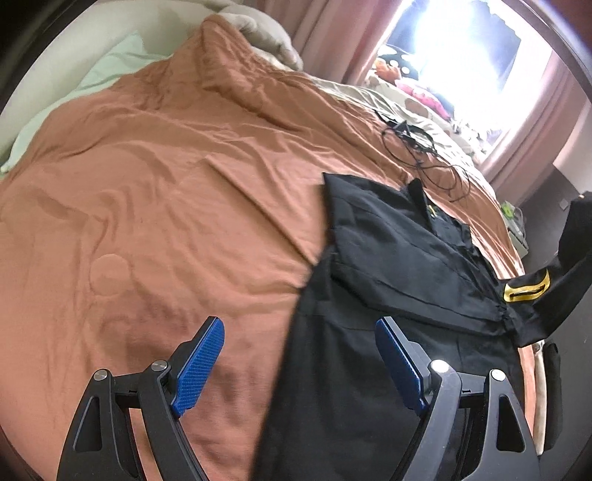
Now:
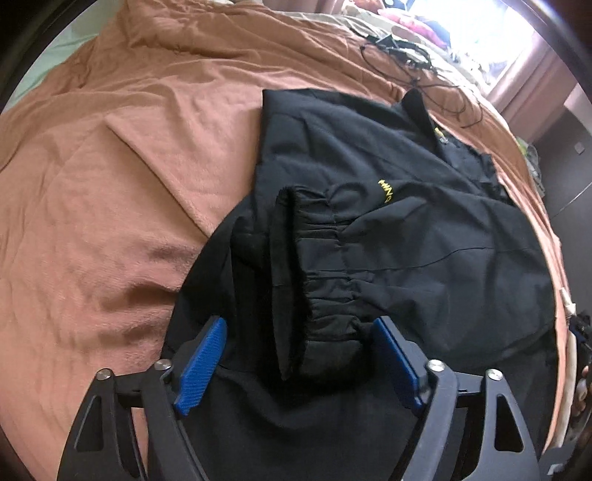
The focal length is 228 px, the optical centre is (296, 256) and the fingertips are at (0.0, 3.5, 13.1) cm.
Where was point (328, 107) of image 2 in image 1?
[362, 193]
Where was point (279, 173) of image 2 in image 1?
[347, 237]
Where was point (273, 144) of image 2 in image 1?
[339, 219]
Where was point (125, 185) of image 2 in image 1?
[249, 221]
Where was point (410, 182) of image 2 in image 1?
[409, 246]
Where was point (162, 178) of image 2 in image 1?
[275, 224]
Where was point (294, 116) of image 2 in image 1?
[345, 199]
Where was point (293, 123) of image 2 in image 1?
[346, 205]
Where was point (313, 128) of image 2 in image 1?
[356, 210]
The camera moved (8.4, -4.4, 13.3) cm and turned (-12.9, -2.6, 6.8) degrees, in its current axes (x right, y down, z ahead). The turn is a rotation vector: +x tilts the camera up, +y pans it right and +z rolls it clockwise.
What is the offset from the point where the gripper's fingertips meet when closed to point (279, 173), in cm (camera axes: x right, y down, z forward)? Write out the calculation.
In image 1: (347, 237)
Lens distortion: small
Corrected for the turn = (347, 237) rotated by (12.9, 2.6, -6.8) degrees = (355, 176)
Parallax in x = 355 - 279 = 76 px
Pixels from centre = 355 - 296 = 59 px
Depth = (focal length × move right - pixels from centre × move ahead) / parallax = (228 × 8.4 - 59 × 13.3) / 76 = (1915.2 - 784.7) / 76 = 1130.5 / 76 = 14.9 cm
Right of the camera ≈ -1.2 cm
Down from the camera ≈ -5.7 cm
Offset = (right, down, depth) - fingertips = (-1.2, -5.7, 14.9) - (0.0, 3.5, 13.1) = (-1.2, -9.2, 1.8) cm
Would closing now pinch that exact spot? no
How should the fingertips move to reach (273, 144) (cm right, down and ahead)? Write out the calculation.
In image 1: (339, 219)
Lens distortion: small
Corrected for the turn = (339, 219) rotated by (12.9, 2.6, -6.8) degrees = (345, 157)
Parallax in x = 345 - 273 = 72 px
Pixels from centre = 345 - 296 = 49 px
Depth = (focal length × move right - pixels from centre × move ahead) / parallax = (228 × 8.4 - 49 × 13.3) / 72 = (1915.2 - 651.7) / 72 = 1263.5 / 72 = 17.5 cm
Right of the camera ≈ -1.9 cm
Down from the camera ≈ -9.3 cm
Offset = (right, down, depth) - fingertips = (-1.9, -9.3, 17.5) - (0.0, 3.5, 13.1) = (-1.9, -12.8, 4.4) cm
Would closing now pinch that exact spot? no
